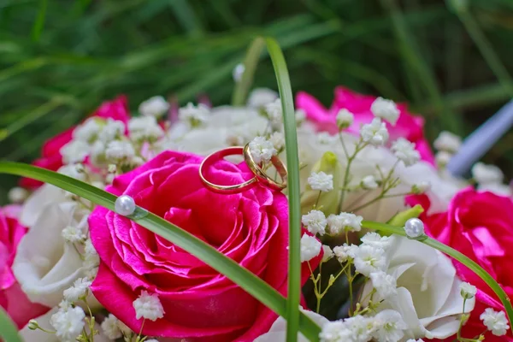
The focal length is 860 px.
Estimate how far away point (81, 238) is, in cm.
32.7
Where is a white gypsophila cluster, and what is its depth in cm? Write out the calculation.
Position in the image: (344, 223)
Edge pixels: (327, 224), (361, 221)
Apparent span = sqrt((361 - 327)^2 + (224 - 221)^2) = 34 px
True span ≈ 1.2 cm
Distance = focal length * true span / apparent span = 860 * 1.2 / 34 = 30.4 cm
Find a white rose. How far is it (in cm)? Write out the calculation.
Position in the image: (48, 247)
Edge pixels: (44, 304), (52, 185)
Apparent span = sqrt((52 - 44)^2 + (304 - 185)^2) = 119 px
True span ≈ 4.8 cm
Distance = focal length * true span / apparent span = 860 * 4.8 / 119 = 34.7 cm
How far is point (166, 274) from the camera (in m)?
0.30
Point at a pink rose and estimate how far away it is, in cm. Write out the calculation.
Position in the image: (362, 117)
Edge pixels: (296, 98), (427, 143)
Apparent span = sqrt((427 - 296)^2 + (143 - 98)^2) = 139 px
True span ≈ 6.9 cm
Distance = focal length * true span / apparent span = 860 * 6.9 / 139 = 42.7 cm
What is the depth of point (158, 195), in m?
0.32
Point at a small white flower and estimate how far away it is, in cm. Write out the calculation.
Position in the image: (144, 129)
Edge pixels: (128, 126), (163, 132)
Apparent span = sqrt((163 - 128)^2 + (132 - 126)^2) = 36 px
True span ≈ 1.5 cm
Distance = focal length * true span / apparent span = 860 * 1.5 / 36 = 35.8 cm
